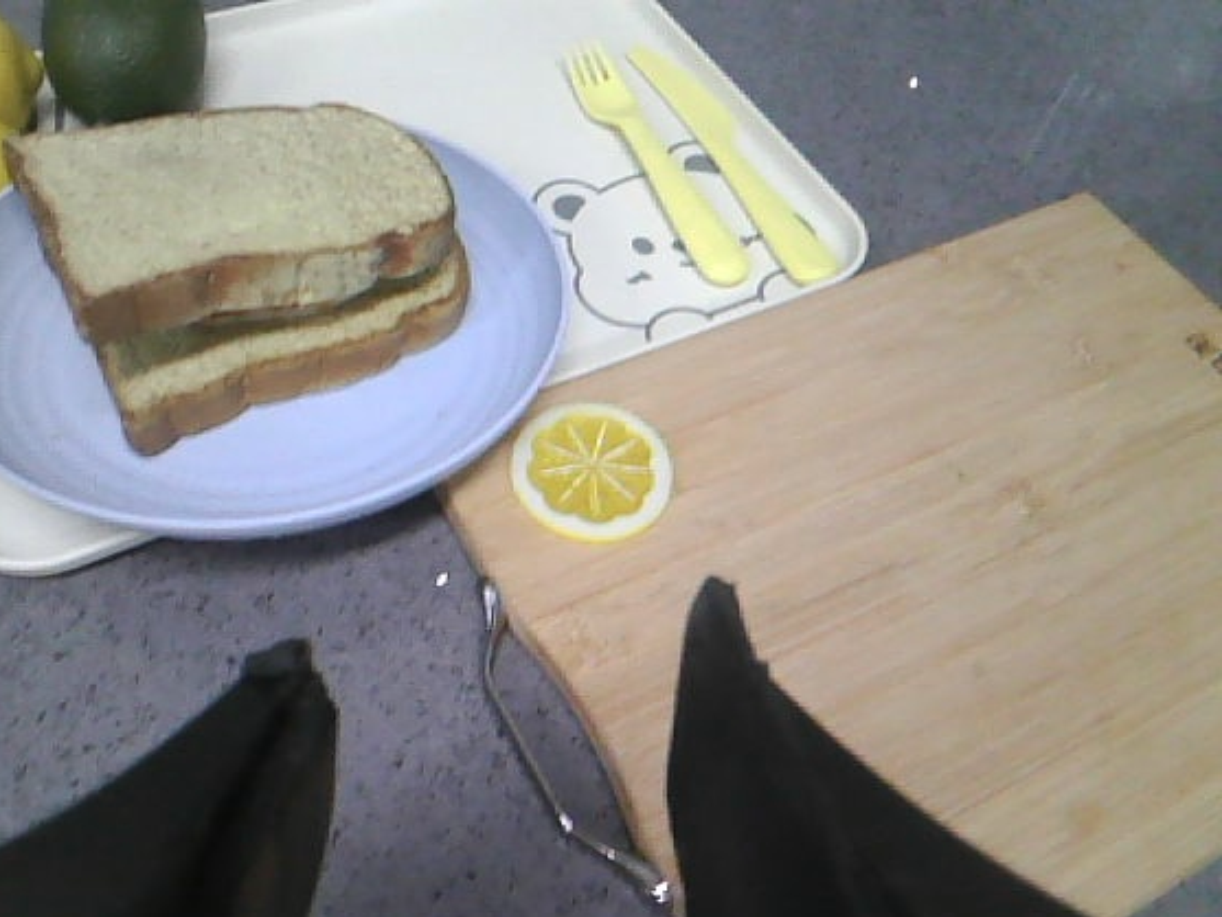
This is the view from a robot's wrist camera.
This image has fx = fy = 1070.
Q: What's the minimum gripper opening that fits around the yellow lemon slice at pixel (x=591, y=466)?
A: 2.2 inches.
